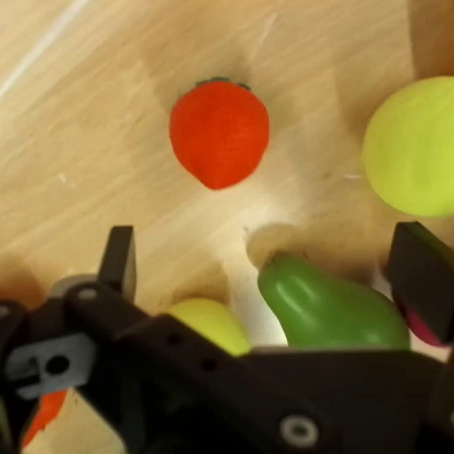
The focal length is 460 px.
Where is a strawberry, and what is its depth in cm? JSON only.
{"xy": [220, 133], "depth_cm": 18.6}
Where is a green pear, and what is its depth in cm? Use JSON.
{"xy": [333, 306], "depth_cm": 24.0}
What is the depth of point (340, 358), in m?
0.092
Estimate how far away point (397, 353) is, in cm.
9.3
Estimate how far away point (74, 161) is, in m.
0.230
